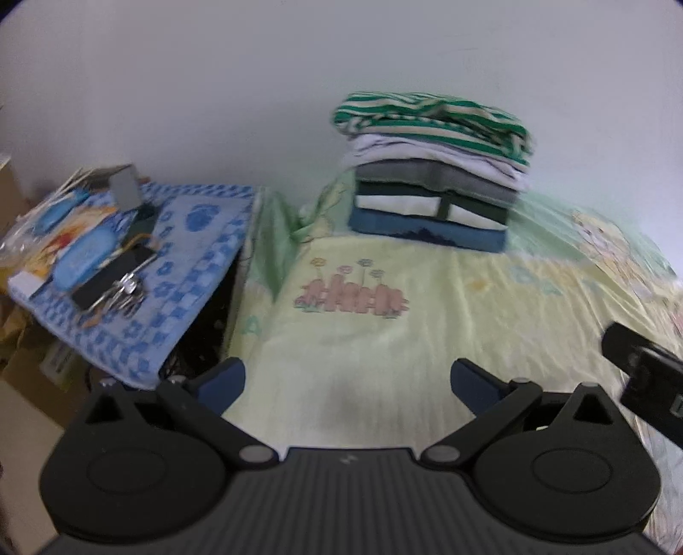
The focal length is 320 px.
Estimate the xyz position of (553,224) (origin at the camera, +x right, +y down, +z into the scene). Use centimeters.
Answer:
(38.8, -11.4, 52.0)

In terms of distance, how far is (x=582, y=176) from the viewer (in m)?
0.53

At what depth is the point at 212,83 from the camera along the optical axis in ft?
1.67

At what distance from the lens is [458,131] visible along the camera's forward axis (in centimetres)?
34.7

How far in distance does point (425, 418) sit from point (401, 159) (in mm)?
302

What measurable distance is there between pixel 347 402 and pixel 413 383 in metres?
0.07

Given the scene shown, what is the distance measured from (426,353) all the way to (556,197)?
530 millimetres

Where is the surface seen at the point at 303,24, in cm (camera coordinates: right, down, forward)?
(-8.7, -46.2, 42.2)

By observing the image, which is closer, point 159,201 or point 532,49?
point 532,49

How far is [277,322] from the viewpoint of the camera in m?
0.35

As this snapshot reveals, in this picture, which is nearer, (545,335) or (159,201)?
(545,335)

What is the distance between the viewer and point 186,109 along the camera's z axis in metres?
0.55

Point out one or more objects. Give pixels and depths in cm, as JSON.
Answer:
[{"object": "blue case", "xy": [86, 256], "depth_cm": 41.7}, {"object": "blue checked cloth", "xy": [171, 265], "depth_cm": 44.4}, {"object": "yellow cartoon bedsheet", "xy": [384, 333], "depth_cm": 34.5}]

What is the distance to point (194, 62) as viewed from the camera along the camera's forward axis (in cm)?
47.1

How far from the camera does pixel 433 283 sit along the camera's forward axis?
0.40 metres

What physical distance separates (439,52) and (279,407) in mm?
589

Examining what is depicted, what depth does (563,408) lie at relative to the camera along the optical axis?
69 mm

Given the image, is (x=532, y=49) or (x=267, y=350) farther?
(x=532, y=49)
